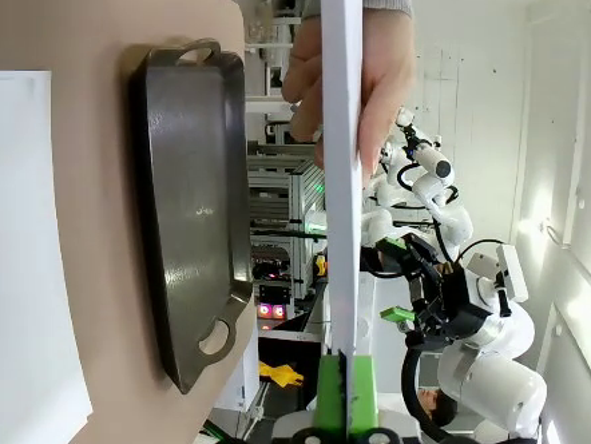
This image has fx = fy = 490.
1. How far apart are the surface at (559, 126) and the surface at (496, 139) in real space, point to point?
Just about 0.99 m.
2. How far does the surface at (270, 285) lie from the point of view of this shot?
2.40 m from the camera.
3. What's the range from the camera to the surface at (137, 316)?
Looks like 0.48 m.
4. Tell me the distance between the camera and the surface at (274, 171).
Looks like 2.21 m.
